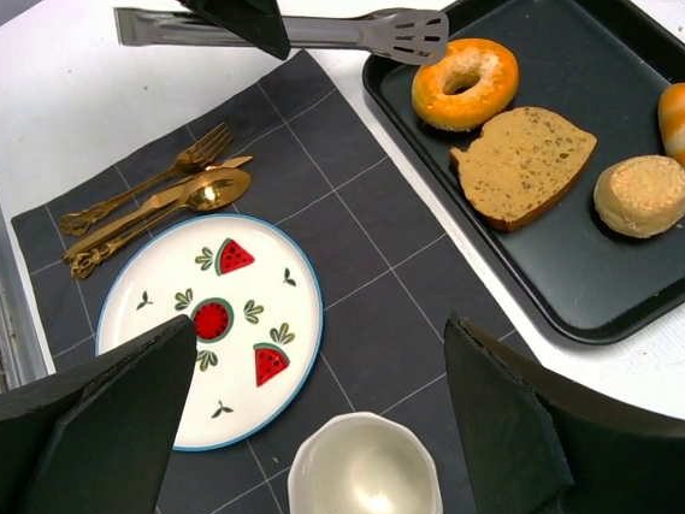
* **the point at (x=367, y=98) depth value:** 478 mm
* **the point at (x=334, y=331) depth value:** 392 mm
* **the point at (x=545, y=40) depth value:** 460 mm
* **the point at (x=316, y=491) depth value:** 260 mm
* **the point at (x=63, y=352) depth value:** 434 mm
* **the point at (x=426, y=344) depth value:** 373 mm
